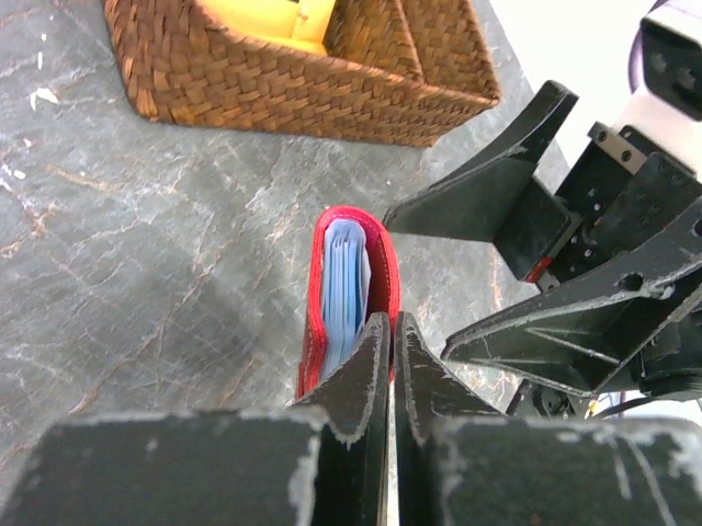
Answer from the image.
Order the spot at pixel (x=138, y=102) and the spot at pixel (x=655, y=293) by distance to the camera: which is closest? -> the spot at pixel (x=655, y=293)
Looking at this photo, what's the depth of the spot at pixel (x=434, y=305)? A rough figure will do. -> 369 millimetres
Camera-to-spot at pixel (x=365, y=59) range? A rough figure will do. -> 330 millimetres
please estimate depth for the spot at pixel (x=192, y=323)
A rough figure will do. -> 243 millimetres
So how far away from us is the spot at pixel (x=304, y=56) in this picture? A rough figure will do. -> 233 millimetres
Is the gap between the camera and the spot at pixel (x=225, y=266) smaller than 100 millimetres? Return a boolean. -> false
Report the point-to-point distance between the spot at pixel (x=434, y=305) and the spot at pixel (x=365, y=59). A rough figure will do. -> 188 millimetres
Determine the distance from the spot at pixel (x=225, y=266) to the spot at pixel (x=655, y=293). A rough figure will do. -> 207 millimetres
